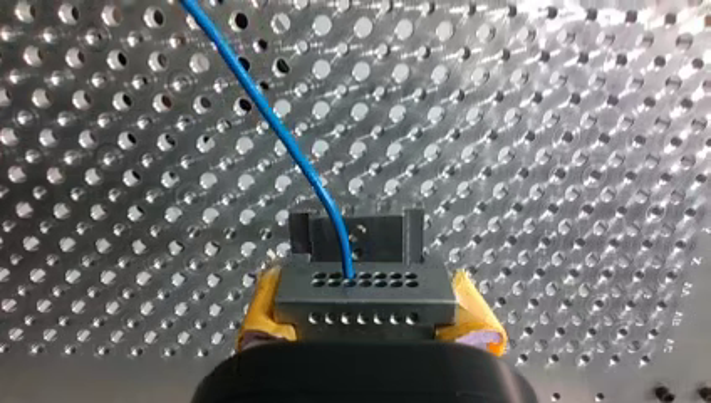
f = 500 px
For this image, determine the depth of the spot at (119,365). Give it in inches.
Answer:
12.4 in from the camera.
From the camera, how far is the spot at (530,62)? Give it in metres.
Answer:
Roughly 0.255 m.
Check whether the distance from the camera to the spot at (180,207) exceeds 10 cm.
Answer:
yes
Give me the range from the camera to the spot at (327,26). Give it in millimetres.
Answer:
246 mm.
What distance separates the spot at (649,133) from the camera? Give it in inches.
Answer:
10.7 in from the camera.
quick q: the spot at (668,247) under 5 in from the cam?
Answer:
no
